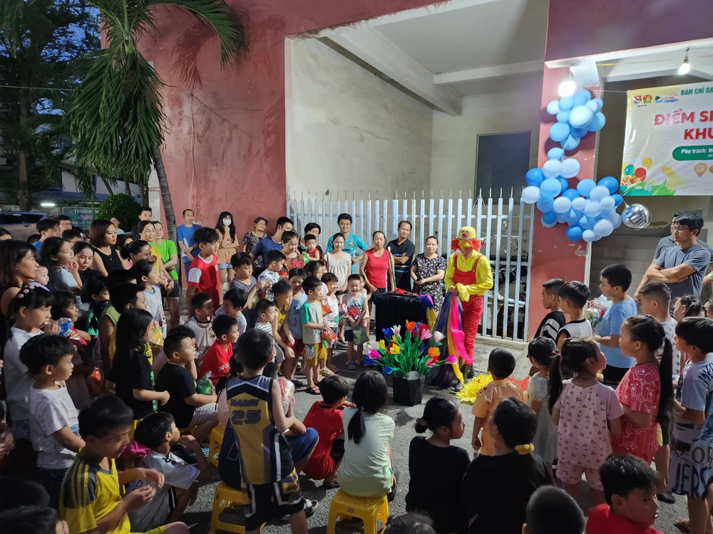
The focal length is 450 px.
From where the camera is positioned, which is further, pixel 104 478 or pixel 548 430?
pixel 548 430

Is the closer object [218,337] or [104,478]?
[104,478]

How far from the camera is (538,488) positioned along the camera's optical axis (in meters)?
1.54

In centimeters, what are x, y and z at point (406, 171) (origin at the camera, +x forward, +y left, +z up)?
(1180, -131, 253)

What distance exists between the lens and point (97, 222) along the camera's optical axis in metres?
4.72

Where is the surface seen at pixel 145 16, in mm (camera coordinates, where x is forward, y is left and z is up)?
(7520, 3553, 4224)

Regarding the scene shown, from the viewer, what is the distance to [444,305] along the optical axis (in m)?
4.79

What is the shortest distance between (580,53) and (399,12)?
8.31 ft

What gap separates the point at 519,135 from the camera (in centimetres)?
1170

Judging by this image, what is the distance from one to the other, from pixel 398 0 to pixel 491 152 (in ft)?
21.3

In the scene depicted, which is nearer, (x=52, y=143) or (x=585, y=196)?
(x=585, y=196)

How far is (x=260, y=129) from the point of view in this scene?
8.03 meters

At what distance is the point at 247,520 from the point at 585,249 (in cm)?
507

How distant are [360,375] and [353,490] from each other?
1.91ft

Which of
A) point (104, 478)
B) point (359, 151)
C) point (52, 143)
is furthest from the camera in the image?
point (52, 143)

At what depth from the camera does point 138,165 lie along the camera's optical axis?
7523mm

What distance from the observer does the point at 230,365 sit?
3332 millimetres

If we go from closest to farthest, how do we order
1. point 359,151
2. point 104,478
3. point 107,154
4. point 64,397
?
point 104,478, point 64,397, point 107,154, point 359,151

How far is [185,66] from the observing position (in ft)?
28.7

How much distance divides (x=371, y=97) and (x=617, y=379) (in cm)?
856

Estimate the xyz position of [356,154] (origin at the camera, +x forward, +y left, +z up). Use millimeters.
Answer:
(9680, 8, 2445)

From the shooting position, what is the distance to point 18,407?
252 cm

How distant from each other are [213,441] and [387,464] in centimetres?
124
